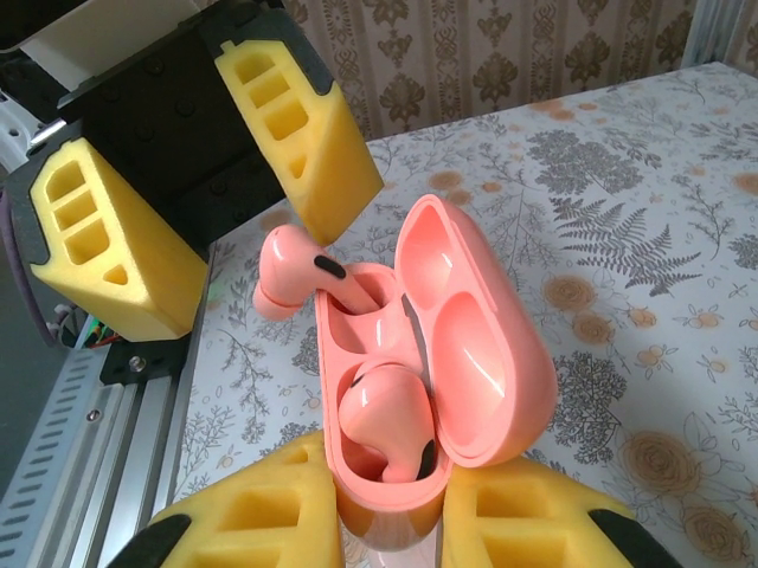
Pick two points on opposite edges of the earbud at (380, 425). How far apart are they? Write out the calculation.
True size ≈ 1.4 cm
Endpoints: (345, 433), (431, 415)
Apparent size = sqrt((431 - 345)^2 + (433 - 415)^2) = 88 px
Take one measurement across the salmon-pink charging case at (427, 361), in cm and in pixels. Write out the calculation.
True size ≈ 4.1 cm
Endpoints: (325, 450), (513, 289)
Apparent size = sqrt((513 - 325)^2 + (450 - 289)^2) = 248 px
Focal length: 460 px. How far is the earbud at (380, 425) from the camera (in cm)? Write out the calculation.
Distance = focal length * true size / apparent size = 460 * 1.4 / 88 = 7.3 cm
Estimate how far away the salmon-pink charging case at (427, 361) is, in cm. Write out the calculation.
Distance = focal length * true size / apparent size = 460 * 4.1 / 248 = 7.6 cm
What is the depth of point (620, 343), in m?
0.338
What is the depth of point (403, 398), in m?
0.072
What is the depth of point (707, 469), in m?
0.266
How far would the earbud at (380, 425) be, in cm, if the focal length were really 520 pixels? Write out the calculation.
Distance = focal length * true size / apparent size = 520 * 1.4 / 88 = 8.3 cm
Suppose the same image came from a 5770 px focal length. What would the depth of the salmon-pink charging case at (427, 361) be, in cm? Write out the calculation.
Distance = focal length * true size / apparent size = 5770 * 4.1 / 248 = 95.4 cm
